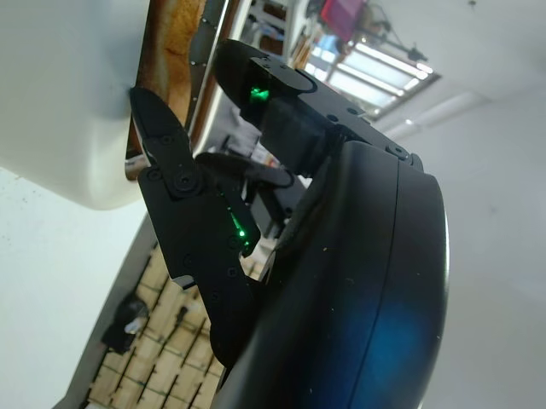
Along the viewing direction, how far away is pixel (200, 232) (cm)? 7.5 centimetres
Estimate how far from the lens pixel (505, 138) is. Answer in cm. 260.9 centimetres
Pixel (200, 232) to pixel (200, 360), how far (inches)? 113.9 inches
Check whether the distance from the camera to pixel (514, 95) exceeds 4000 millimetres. nope
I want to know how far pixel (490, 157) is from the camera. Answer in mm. 2656 millimetres
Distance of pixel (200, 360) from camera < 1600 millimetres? nope
